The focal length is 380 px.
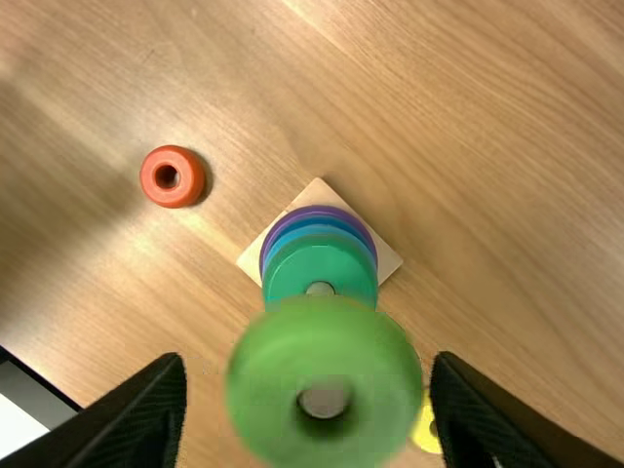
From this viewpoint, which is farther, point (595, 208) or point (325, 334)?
point (595, 208)

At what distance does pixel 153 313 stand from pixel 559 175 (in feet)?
1.042

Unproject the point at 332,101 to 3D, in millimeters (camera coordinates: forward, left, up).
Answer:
(266, -19, 94)

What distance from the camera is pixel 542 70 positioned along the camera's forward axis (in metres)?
0.258

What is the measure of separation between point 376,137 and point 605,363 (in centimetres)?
24.6

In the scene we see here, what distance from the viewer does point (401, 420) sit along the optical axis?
84 mm

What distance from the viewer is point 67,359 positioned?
0.984 feet

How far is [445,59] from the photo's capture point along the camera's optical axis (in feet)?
0.850

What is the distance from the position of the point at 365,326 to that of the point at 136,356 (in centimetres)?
27.1

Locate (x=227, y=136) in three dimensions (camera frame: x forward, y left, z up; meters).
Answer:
(0.272, 0.056, 0.071)

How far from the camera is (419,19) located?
0.256 meters

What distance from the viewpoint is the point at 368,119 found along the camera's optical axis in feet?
0.876

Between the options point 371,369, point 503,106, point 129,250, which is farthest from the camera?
point 129,250

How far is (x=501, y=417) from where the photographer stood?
0.201ft

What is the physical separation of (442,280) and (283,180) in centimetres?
13.9

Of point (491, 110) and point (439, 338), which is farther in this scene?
point (439, 338)

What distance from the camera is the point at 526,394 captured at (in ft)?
0.960
